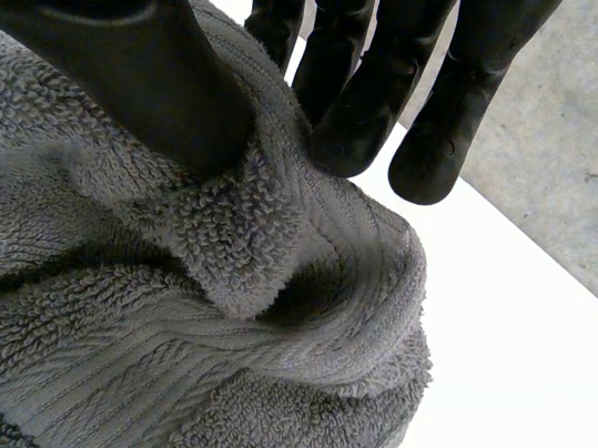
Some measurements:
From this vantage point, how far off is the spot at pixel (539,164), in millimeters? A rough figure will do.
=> 567 mm.
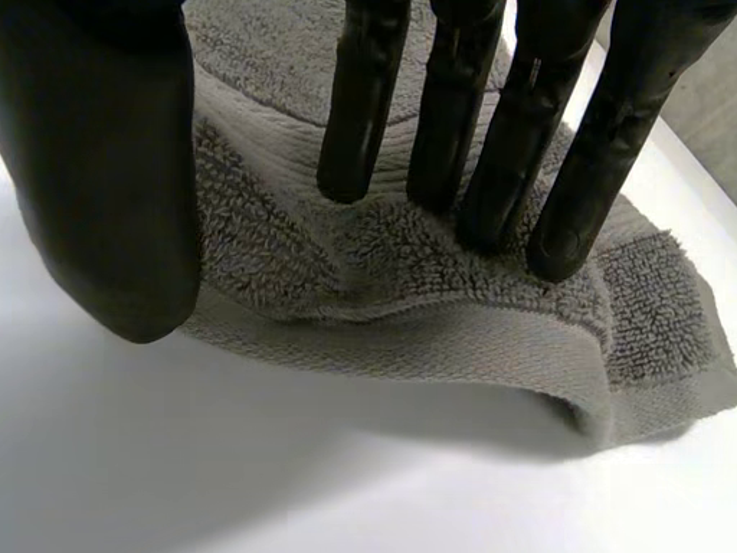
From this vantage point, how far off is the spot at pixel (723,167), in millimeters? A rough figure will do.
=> 641 mm.
